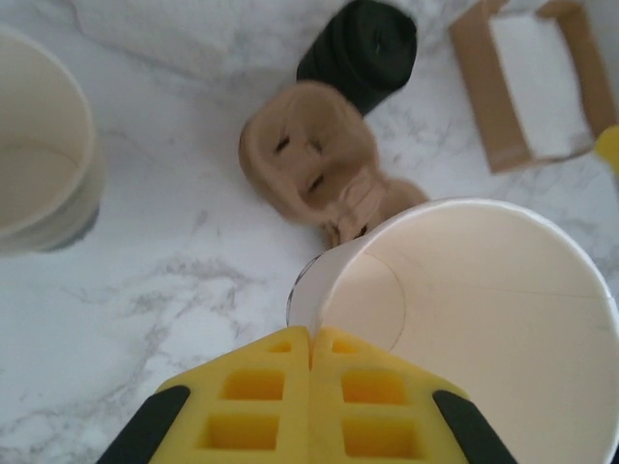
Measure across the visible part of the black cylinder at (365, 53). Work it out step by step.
Actual span ≈ 8.8 cm
Endpoints: (322, 31), (409, 76)
Apparent span = √((409 − 322)² + (76 − 31)²) = 98 px
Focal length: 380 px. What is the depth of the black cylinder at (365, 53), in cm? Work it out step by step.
Distance = focal length × actual span / apparent span = 380 × 8.8 / 98 = 34.1 cm
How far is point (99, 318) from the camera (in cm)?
28.5
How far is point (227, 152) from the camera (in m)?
0.345
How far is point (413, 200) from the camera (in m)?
0.340
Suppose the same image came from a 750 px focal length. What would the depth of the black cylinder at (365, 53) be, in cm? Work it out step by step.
Distance = focal length × actual span / apparent span = 750 × 8.8 / 98 = 67.3 cm
